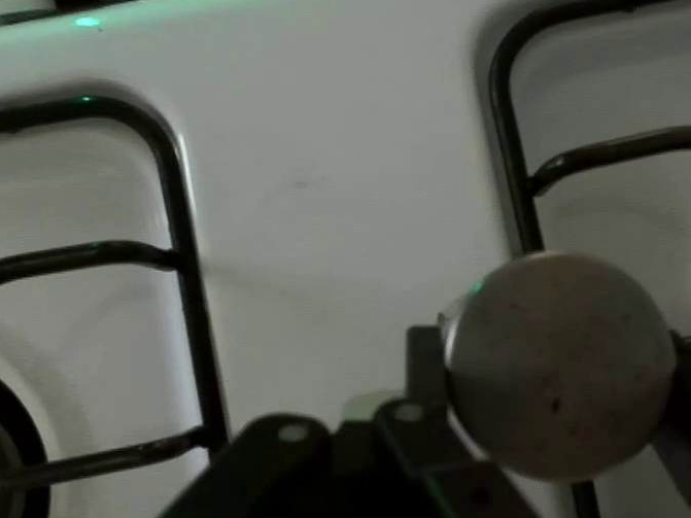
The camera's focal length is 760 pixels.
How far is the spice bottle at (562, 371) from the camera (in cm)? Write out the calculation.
True size ≈ 4.3 cm
Endpoints: (508, 263), (611, 468)
Size in pixels = √((611 − 508)² + (468 − 263)²) = 229 px
Distance from the camera = focal length × true size ÷ size in pixels = 760 × 4.3 ÷ 229 = 14.3 cm
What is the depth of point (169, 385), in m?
0.257
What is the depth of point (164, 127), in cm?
24.4
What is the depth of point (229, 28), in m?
0.245
